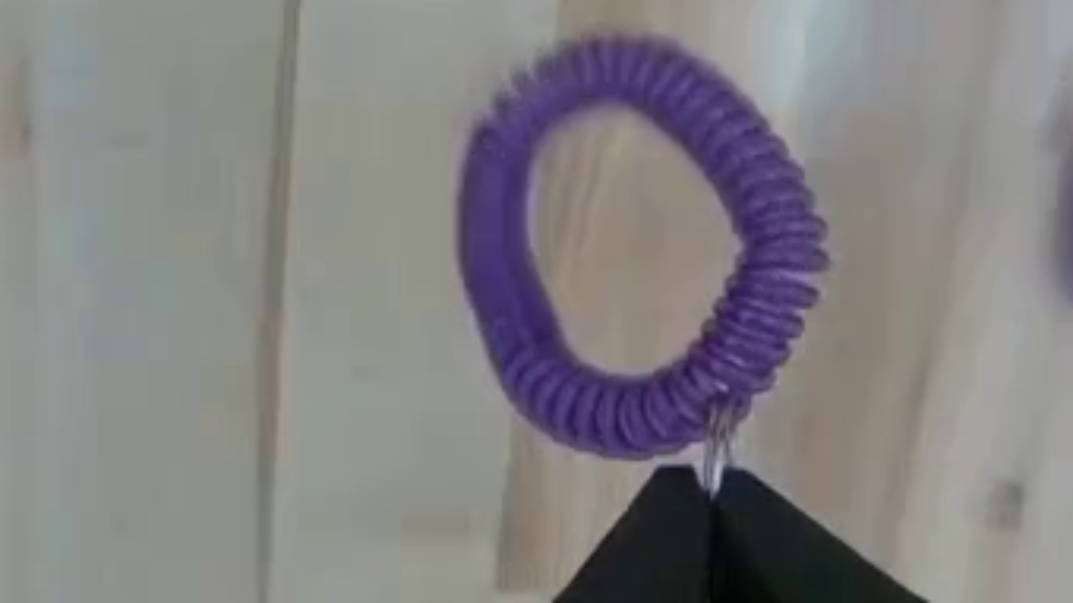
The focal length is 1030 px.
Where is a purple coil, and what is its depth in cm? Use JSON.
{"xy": [635, 418], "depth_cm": 12.1}
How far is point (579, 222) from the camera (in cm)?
18.6
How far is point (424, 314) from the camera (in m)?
0.188
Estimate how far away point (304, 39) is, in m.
0.175
